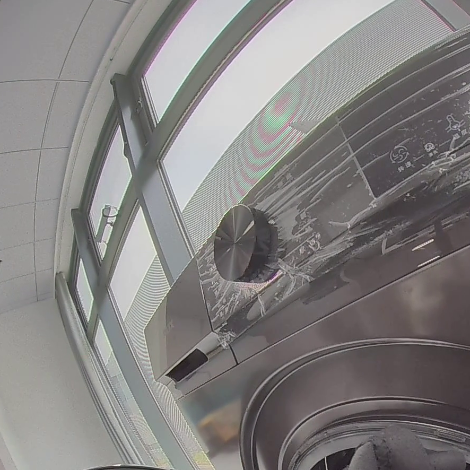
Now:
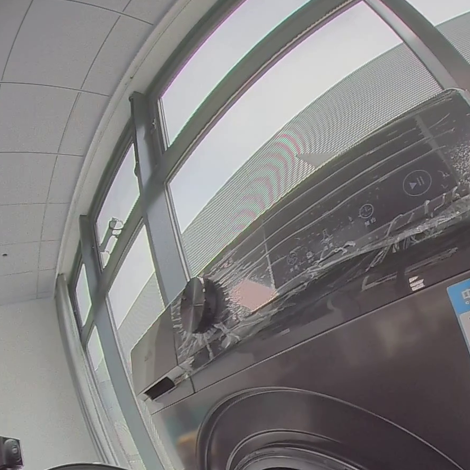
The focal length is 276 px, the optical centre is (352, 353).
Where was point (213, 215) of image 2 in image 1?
[214, 185]
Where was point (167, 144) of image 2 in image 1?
[156, 120]
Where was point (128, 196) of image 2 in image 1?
[119, 180]
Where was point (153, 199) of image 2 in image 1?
[147, 179]
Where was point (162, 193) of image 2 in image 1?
[156, 171]
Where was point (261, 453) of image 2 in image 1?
[335, 431]
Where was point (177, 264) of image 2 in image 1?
[180, 243]
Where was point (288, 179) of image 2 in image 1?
[296, 136]
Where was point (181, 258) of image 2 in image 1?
[184, 236]
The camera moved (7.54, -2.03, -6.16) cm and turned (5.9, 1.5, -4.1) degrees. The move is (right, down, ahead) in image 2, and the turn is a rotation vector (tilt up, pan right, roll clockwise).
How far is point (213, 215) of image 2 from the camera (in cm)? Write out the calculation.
In image 1: (214, 185)
Lens distortion: too large to triangulate
Depth ~ 116.7 cm
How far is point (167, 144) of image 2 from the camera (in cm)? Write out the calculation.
In image 1: (156, 120)
Lens distortion: too large to triangulate
Depth ~ 125.9 cm
